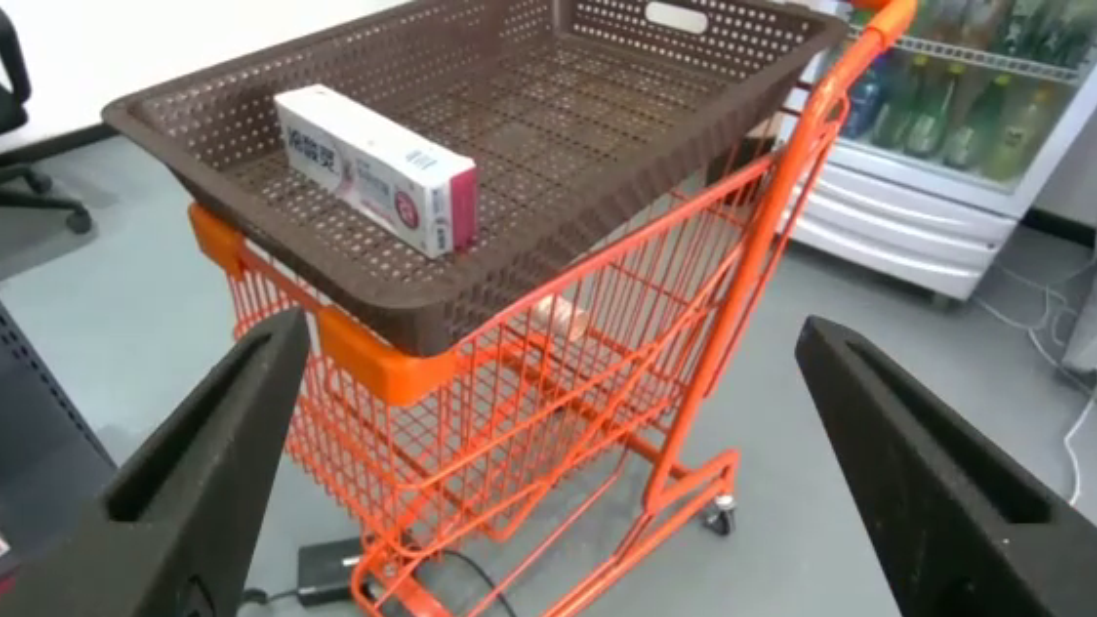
**Estimate the white box's real width, not how big it looks in the image.**
Around 2.6 inches across.

**camera to the white box distance pls**
Approximately 16.1 inches.

